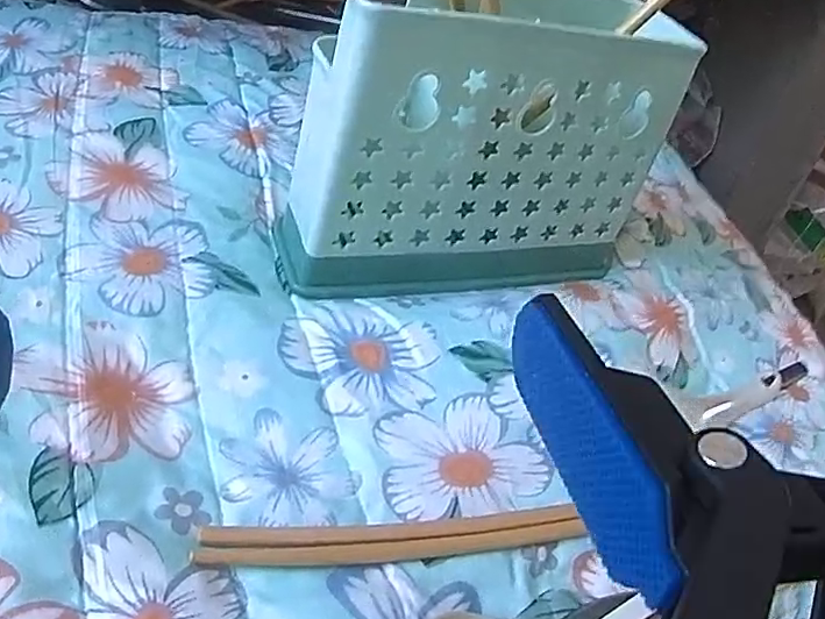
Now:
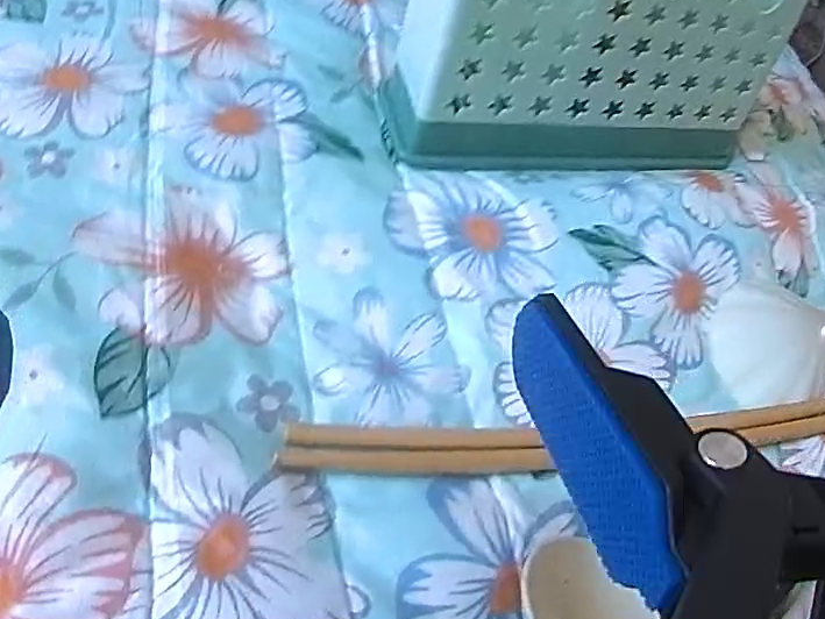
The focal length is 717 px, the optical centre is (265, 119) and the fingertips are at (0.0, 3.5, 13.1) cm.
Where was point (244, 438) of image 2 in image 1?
[162, 540]
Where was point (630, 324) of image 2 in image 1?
[508, 427]
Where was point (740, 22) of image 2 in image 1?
[606, 149]
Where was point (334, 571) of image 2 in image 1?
out of view
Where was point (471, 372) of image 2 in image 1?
[363, 477]
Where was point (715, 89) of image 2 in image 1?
[586, 208]
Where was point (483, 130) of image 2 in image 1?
[368, 262]
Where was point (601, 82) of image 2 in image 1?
[475, 212]
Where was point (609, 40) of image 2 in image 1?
[480, 176]
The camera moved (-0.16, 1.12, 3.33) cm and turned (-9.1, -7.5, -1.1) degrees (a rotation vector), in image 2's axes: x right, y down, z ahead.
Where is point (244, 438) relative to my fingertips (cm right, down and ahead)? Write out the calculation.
In image 1: (162, 540)
Lens distortion: too large to triangulate
Depth by eye ≈ 18.7 cm
Right of the camera ≈ -0.6 cm
Down from the camera ≈ 8.9 cm
From the fingertips = (right, down, depth) − fingertips = (-0.6, 8.9, 18.7) − (0.0, 3.5, 13.1) = (-0.6, 5.4, 5.6) cm
Between the fingers? no
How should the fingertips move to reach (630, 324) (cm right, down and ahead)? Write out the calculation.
In image 1: (508, 427)
Lens distortion: too large to triangulate
Depth by eye ≈ 22.8 cm
Right of the camera ≈ 13.2 cm
Down from the camera ≈ 7.4 cm
From the fingertips = (right, down, depth) − fingertips = (13.2, 7.4, 22.8) − (0.0, 3.5, 13.1) = (13.2, 3.9, 9.7) cm
Between the fingers? no
